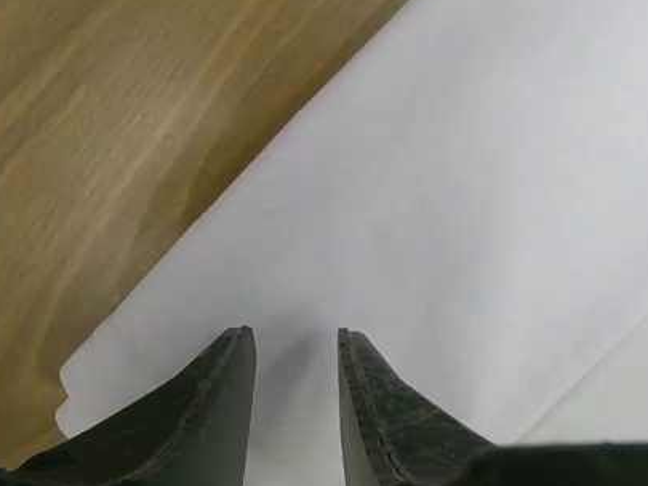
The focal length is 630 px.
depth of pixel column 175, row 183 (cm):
15.7
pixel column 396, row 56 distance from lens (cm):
15.3
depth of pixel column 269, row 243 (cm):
16.2
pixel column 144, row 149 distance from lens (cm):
15.5
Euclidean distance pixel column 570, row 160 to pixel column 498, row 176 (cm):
1.9
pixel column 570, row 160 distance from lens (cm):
16.3
